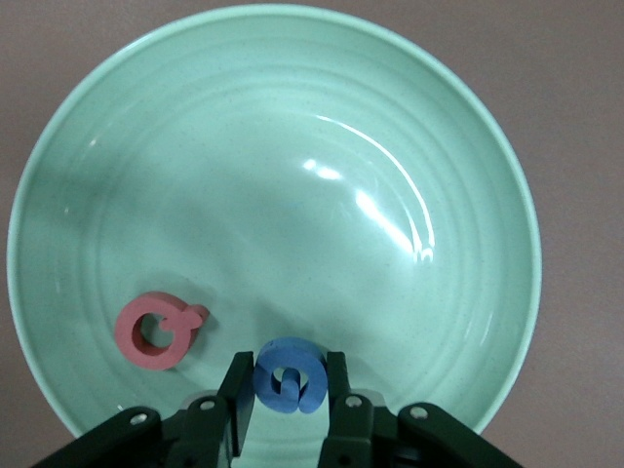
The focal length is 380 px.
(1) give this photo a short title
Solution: gripper at work over a dish
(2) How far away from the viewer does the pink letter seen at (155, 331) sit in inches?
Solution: 6.4 in
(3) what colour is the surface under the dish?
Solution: brownish grey
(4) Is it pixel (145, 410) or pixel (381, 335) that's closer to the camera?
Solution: pixel (145, 410)
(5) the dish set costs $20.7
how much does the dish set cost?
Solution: the dish set costs $20.7.
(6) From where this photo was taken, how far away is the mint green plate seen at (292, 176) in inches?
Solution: 6.1 in
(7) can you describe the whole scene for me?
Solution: a round, shiny mint green dish sits on a plain brownish surface. a pinkish red curvy foam piece rests in it on the left, and a blue one is between the black gripper fingers at the bottom. light reflects off the dish on the upper right.
